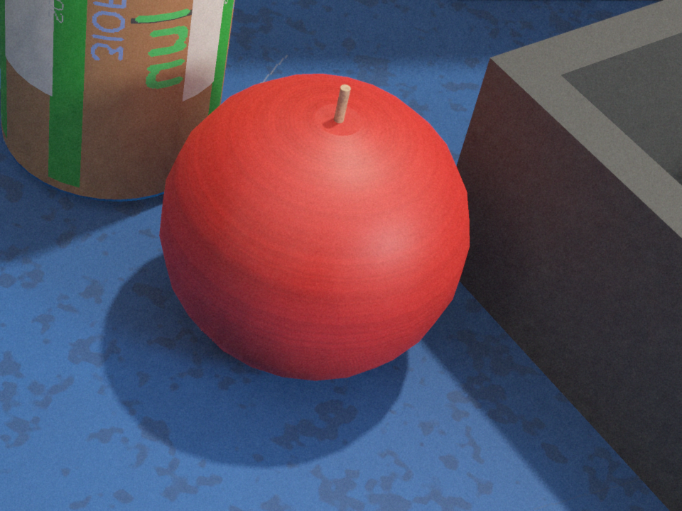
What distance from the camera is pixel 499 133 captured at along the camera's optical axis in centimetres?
37.3

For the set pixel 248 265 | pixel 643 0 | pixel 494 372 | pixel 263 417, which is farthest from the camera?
pixel 643 0

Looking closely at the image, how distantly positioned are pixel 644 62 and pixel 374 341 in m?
0.120

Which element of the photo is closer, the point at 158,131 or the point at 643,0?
the point at 158,131

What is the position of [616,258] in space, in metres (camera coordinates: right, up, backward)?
(0.071, -0.001, -0.350)

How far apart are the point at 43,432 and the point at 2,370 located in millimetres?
23

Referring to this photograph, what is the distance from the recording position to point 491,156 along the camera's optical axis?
37.9cm

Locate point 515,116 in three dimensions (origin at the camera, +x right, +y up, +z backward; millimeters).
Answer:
(47, 37, -365)

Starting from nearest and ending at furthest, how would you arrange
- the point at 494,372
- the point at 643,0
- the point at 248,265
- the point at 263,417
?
1. the point at 248,265
2. the point at 263,417
3. the point at 494,372
4. the point at 643,0

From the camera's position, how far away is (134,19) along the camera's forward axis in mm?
357

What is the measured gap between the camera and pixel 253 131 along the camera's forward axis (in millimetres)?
335

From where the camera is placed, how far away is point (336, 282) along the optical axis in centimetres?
32.6

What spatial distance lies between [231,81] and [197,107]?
0.066 m

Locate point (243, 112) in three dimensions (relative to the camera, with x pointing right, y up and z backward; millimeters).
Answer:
(-24, 36, -342)

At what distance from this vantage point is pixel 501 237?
15.24 inches

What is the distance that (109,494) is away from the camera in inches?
13.40

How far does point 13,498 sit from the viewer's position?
0.335m

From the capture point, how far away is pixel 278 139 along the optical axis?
331 mm

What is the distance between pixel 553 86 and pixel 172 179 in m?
0.103

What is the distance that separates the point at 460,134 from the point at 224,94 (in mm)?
80

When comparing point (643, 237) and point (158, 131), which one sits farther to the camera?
point (158, 131)

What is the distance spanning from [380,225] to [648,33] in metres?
0.112
